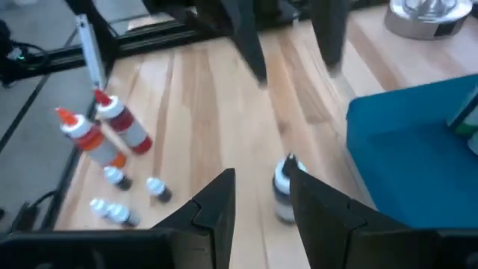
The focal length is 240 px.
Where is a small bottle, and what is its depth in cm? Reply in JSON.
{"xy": [158, 190], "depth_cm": 29.5}
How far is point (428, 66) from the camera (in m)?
0.388
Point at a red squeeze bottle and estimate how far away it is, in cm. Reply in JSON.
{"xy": [115, 113], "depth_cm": 31.0}
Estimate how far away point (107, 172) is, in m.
0.309
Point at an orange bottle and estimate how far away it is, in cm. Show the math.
Location: (82, 131)
Edge pixels: (58, 107), (120, 167)
Size in the image = sqrt((120 - 58)^2 + (167 - 107)^2) = 86 px
Physical size: about 11.5 cm
Depth = focal length * physical size / size in the image = 240 * 11.5 / 86 = 32.1 cm
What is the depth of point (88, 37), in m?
0.479
